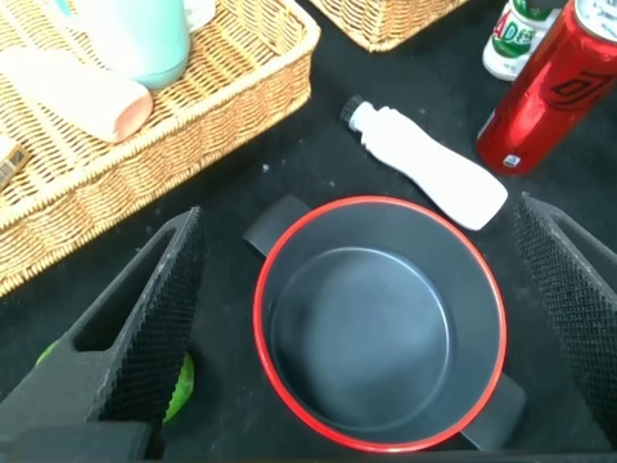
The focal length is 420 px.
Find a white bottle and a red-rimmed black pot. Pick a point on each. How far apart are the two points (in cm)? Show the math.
White bottle: at (458, 184), depth ≈ 32.1 cm
Red-rimmed black pot: at (381, 315), depth ≈ 30.4 cm
Gap in the image plane ≈ 11.6 cm
Depth gap = 32.1 - 30.4 = 1.7 cm
Straight-line distance = √(gap in the image plane² + depth gap²) = √(11.6² + 1.7²) = 11.7 cm
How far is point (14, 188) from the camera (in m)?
0.305
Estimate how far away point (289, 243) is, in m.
0.258
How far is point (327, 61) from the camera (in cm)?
40.4
